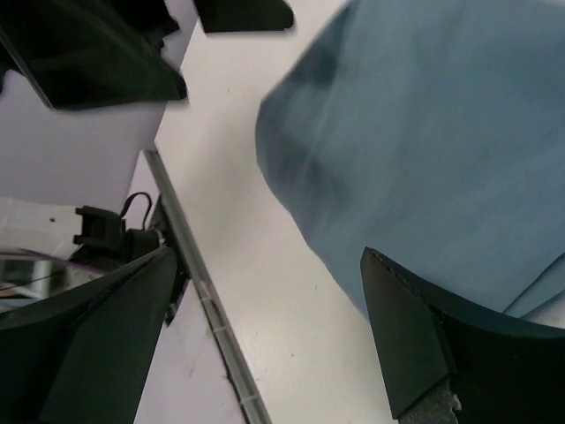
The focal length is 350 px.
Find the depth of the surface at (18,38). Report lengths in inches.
6.1 inches

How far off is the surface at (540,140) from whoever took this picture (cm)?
19.0 centimeters

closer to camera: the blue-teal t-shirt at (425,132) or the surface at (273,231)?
the blue-teal t-shirt at (425,132)

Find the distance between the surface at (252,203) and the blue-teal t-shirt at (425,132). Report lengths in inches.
8.8 inches

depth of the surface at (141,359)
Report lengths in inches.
4.5 inches

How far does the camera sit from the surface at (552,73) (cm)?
19.0 centimeters

